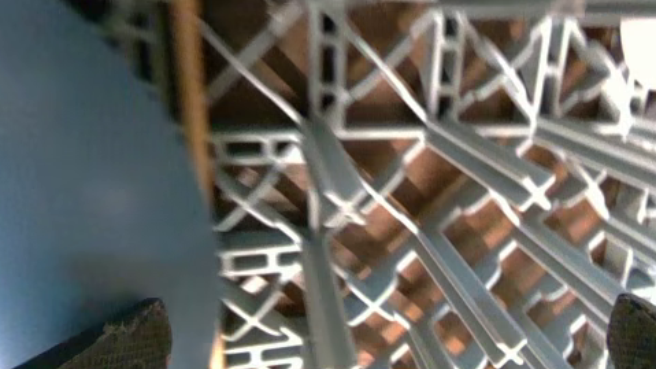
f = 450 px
Q: Figure out the distance from the fingertips to the rack lattice at (499, 161). In inches, please. Round it.
A: 3 inches
Q: How far are you from the bowl at (60, 200)? Measure from the fingertips. In inches, please. Round it.
A: 3 inches
Q: Tell me the along-axis distance from the gripper's tips to the wooden chopstick at (185, 63). In inches, please. Round it.
A: 3 inches
Q: How do I reposition the tool tip sideways and up or down so it's aimed at the wooden chopstick at (185, 63) in inches? Round it.
A: left by 3 inches and up by 2 inches
